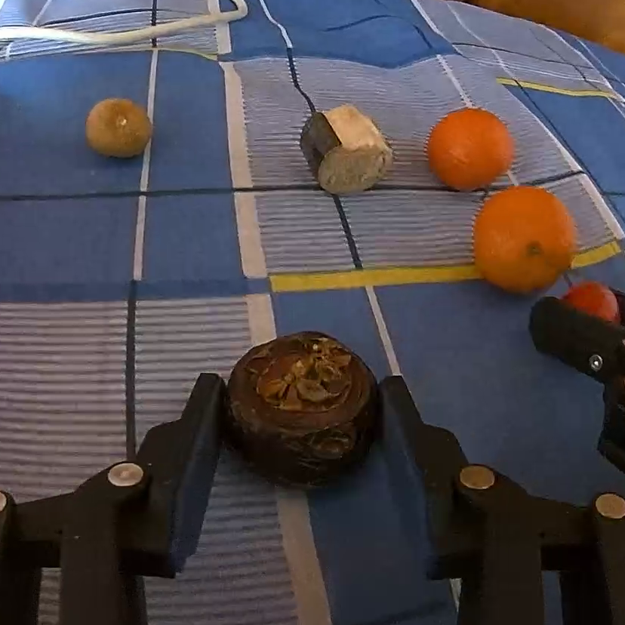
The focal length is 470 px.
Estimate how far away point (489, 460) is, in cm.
12.2
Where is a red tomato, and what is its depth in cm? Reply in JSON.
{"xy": [589, 296], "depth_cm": 14.3}
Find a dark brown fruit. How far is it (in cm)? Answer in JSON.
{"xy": [300, 407], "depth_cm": 10.4}
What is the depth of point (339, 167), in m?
0.175
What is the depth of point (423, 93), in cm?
24.0
